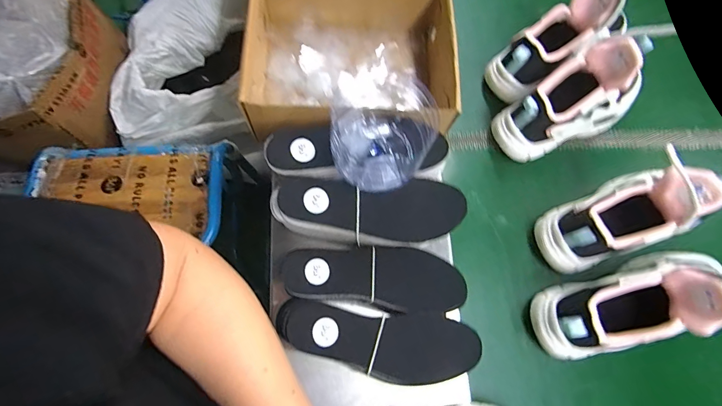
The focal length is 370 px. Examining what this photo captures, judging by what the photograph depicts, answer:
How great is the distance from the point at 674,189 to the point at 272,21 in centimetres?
60.7

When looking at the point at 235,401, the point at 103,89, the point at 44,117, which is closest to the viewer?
the point at 235,401

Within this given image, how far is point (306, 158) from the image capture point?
0.431 metres

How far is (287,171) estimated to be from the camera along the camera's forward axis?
1.388 feet

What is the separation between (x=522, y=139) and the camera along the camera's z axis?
21.22 inches

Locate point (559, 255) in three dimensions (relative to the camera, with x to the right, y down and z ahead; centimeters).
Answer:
(26.5, 7.0, 49.7)

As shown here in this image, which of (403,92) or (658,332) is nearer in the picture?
(658,332)

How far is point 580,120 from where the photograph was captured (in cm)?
52.9

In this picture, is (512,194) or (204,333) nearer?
(204,333)

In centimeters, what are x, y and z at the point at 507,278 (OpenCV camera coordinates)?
(19.9, 10.2, 50.5)

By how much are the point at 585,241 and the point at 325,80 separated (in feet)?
1.339

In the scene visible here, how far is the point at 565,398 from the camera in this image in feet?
1.567

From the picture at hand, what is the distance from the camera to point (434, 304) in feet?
1.409

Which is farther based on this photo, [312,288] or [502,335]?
[502,335]

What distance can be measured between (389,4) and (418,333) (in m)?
0.465

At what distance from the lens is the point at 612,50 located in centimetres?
48.9

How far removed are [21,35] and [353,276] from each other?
37.02 inches

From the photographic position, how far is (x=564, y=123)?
0.514 metres

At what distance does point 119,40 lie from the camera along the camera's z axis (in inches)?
43.28

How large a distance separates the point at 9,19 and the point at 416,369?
1.074 metres

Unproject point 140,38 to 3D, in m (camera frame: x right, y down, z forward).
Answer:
(-0.618, -0.459, 1.041)

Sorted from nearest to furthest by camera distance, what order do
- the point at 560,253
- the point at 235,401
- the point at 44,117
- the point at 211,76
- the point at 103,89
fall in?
the point at 235,401 → the point at 560,253 → the point at 44,117 → the point at 103,89 → the point at 211,76

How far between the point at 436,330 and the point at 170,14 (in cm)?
110.3
